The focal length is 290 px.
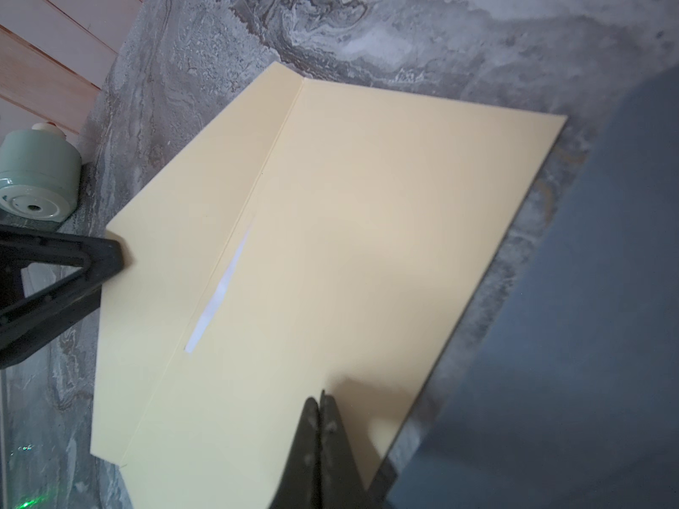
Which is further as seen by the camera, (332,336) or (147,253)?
(147,253)

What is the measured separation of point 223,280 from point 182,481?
0.279 feet

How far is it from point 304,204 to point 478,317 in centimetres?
7.6

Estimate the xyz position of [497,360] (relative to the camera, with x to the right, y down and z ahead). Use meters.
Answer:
(0.042, 0.027, 0.080)

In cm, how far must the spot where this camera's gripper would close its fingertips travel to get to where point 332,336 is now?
2.4

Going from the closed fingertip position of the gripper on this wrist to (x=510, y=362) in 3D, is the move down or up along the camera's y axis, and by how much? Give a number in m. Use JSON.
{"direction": "up", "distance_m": 0.023}

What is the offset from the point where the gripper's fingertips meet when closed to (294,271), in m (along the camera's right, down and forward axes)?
(-0.013, -0.043, 0.021)

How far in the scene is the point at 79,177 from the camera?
26.3 centimetres

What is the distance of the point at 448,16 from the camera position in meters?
0.109

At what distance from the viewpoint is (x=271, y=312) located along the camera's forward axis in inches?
4.64

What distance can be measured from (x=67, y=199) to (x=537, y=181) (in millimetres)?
343

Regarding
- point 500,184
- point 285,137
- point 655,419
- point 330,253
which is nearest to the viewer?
point 655,419

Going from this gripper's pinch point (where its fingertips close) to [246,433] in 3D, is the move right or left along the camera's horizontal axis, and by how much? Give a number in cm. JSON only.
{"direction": "left", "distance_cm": 3.2}

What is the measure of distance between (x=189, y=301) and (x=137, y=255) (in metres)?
0.037

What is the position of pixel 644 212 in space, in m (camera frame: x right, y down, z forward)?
(0.072, -0.009, 0.073)

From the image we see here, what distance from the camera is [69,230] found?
256 mm

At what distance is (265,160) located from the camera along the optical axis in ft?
0.446

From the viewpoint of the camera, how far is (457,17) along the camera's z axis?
0.351ft

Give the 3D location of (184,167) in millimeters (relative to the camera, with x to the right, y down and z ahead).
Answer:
(-80, -42, 141)

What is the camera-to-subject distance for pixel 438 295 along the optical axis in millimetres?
91

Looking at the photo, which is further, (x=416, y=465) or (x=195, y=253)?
(x=195, y=253)

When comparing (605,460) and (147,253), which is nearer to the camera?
(605,460)

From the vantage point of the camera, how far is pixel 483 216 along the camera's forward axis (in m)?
0.089

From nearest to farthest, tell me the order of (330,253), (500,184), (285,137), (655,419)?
(655,419) → (500,184) → (330,253) → (285,137)

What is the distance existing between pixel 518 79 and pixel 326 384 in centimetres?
11.3

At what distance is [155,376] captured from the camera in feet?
0.471

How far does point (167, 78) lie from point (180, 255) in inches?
6.50
